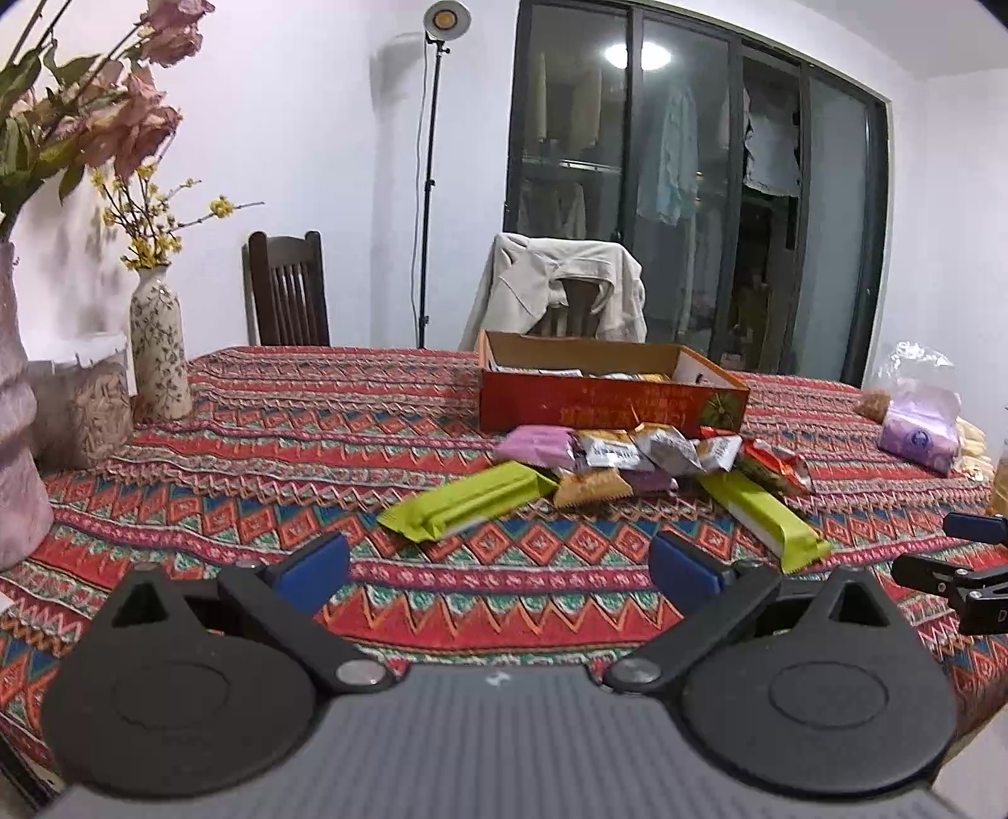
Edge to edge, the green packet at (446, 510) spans 1.4 inches.
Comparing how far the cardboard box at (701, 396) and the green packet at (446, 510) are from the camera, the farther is the cardboard box.
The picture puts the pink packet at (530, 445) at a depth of 16.9 inches.
